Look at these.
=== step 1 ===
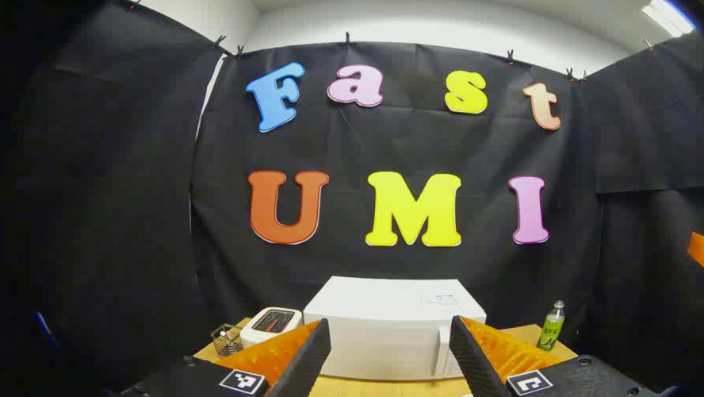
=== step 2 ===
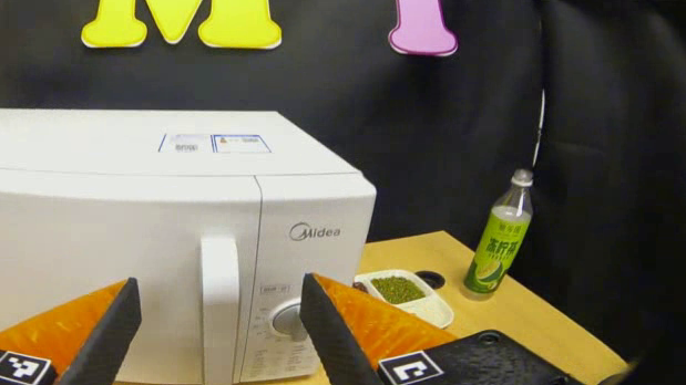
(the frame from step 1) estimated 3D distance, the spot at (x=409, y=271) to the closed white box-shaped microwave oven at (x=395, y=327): 408 mm
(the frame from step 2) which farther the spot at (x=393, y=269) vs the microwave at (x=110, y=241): the spot at (x=393, y=269)
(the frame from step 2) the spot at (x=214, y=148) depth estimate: 251 mm
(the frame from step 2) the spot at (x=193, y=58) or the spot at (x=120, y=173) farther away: the spot at (x=193, y=58)
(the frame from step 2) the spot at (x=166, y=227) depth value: 173 mm
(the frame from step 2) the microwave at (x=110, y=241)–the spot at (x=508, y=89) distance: 861 mm
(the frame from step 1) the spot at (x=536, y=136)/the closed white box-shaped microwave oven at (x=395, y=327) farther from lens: the spot at (x=536, y=136)
